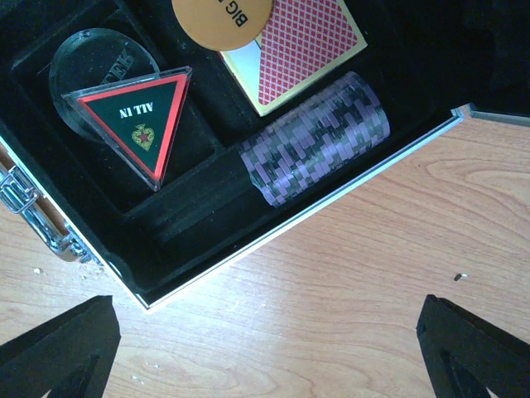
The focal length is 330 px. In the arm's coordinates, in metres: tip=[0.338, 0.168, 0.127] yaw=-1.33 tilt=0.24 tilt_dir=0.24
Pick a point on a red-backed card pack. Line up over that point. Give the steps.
Red-backed card pack: at (306, 50)
Going straight down, the gripper lands at: (270, 227)
Offset right in the image ≈ 0.017 m
Offset up in the image ≈ 0.092 m
Image right, in the arm's axes = (cos(yaw), sin(yaw)) = (cos(-1.33), sin(-1.33)) = (0.238, -0.971)
Image up, in the arm's axes = (-sin(yaw), cos(yaw)) = (0.971, 0.238)
Move = offset right × image right + offset up × image up = 0.017 × (0.238, -0.971) + 0.092 × (0.971, 0.238) = (0.093, 0.005) m
Goal = tip + move = (0.338, 0.168) + (0.093, 0.005) = (0.431, 0.173) m
Distance to move = √(0.093² + 0.005²) = 0.093 m
Lined up before moving (within 0.02 m)? 0.093 ≥ 0.02, so no
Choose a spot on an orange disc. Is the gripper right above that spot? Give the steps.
Orange disc: at (219, 16)
Going straight down, the gripper lands at: (270, 227)
Offset right in the image ≈ -0.025 m
Offset up in the image ≈ 0.106 m
Image right, in the arm's axes = (cos(yaw), sin(yaw)) = (cos(-1.33), sin(-1.33)) = (0.238, -0.971)
Image up, in the arm's axes = (-sin(yaw), cos(yaw)) = (0.971, 0.238)
Move = offset right × image right + offset up × image up = -0.025 × (0.238, -0.971) + 0.106 × (0.971, 0.238) = (0.097, 0.050) m
Goal = tip + move = (0.338, 0.168) + (0.097, 0.050) = (0.435, 0.218) m
Distance to move = √(0.097² + 0.050²) = 0.109 m
Lined up (within 0.02 m)? 0.109 ≥ 0.02, so no
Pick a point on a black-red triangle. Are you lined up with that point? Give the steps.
Black-red triangle: at (137, 120)
Going straight down, the gripper lands at: (270, 227)
Offset right in the image ≈ -0.074 m
Offset up in the image ≈ 0.057 m
Image right, in the arm's axes = (cos(yaw), sin(yaw)) = (cos(-1.33), sin(-1.33)) = (0.238, -0.971)
Image up, in the arm's axes = (-sin(yaw), cos(yaw)) = (0.971, 0.238)
Move = offset right × image right + offset up × image up = -0.074 × (0.238, -0.971) + 0.057 × (0.971, 0.238) = (0.038, 0.085) m
Goal = tip + move = (0.338, 0.168) + (0.038, 0.085) = (0.376, 0.253) m
Distance to move = √(0.038² + 0.085²) = 0.093 m
Lined up (within 0.02 m)? 0.093 ≥ 0.02, so no
